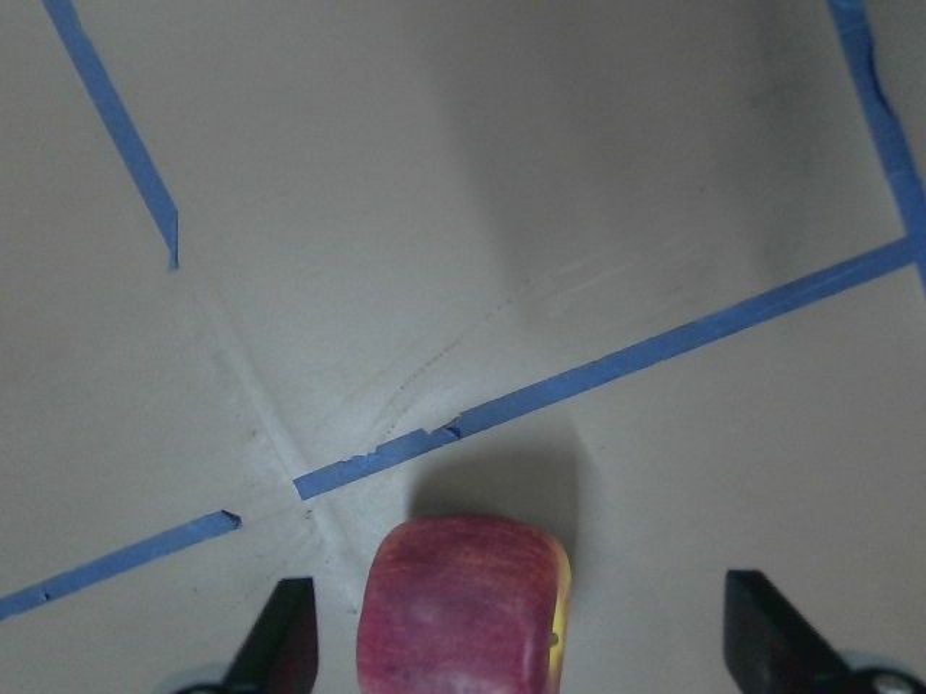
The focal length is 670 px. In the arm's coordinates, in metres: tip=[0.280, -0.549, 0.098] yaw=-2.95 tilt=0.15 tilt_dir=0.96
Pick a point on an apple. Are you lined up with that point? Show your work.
Apple: pixel (468, 592)
Spot straight below the gripper: (526, 447)
Offset right in the image ≈ -0.018 m
Offset up in the image ≈ -0.032 m
Image right, in the arm's axes = (cos(yaw), sin(yaw)) = (cos(-2.95), sin(-2.95)) = (-0.982, -0.190)
Image up, in the arm's axes = (-sin(yaw), cos(yaw)) = (0.190, -0.982)
Move = offset right · image right + offset up · image up = -0.018 · (-0.982, -0.190) + (-0.032) · (0.190, -0.982) = (0.012, 0.035) m
New position = tip + move = (0.280, -0.549) + (0.012, 0.035) = (0.292, -0.514) m
Length of the move = √(0.012² + 0.035²) = 0.037 m
Lined up (within 0.02 m)? 0.037 ≥ 0.02, so no
